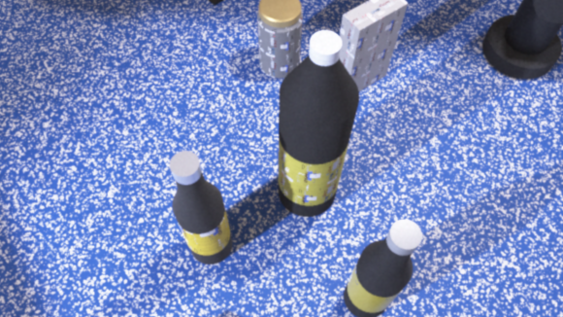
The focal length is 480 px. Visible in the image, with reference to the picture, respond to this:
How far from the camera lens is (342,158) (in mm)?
594

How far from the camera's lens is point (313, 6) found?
93.0 centimetres

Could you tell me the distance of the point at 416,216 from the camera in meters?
0.711

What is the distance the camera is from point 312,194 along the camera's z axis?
64.5cm

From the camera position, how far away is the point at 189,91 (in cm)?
82.3

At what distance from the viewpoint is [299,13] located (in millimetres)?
738

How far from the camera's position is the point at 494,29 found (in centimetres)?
85.6

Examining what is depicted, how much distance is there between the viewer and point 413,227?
1.488ft

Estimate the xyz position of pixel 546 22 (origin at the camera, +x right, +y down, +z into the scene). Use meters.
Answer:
(0.416, -0.212, 0.767)

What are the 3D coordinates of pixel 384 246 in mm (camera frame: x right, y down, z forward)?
(102, 87, 473)

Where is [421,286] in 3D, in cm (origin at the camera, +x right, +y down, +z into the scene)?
(19.4, 17.7, 65.7)

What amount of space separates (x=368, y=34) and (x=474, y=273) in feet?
1.216

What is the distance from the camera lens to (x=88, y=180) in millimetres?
735
